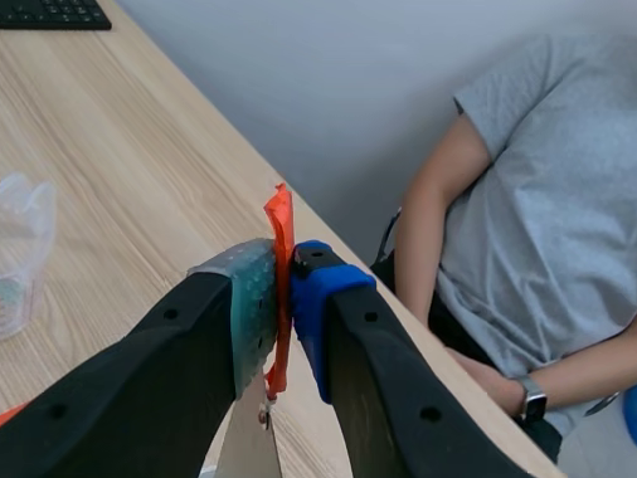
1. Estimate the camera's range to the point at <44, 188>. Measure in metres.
The camera is 0.395 m from the point at <44, 188>.
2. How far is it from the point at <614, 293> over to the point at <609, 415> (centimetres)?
Best guess: 119.7 cm.
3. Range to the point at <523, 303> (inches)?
28.1 in.
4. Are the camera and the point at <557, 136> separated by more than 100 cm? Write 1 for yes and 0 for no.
0
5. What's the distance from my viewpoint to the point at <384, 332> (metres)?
0.084 m or so.
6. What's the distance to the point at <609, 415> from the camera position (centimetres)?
164.4 cm, roughly.
